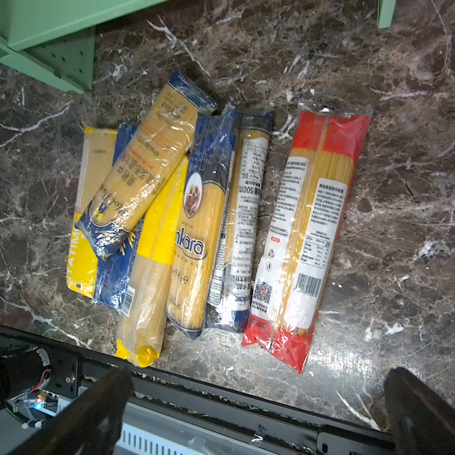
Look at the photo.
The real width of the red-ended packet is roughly 7.8 cm.
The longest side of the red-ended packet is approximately 27.7 cm.
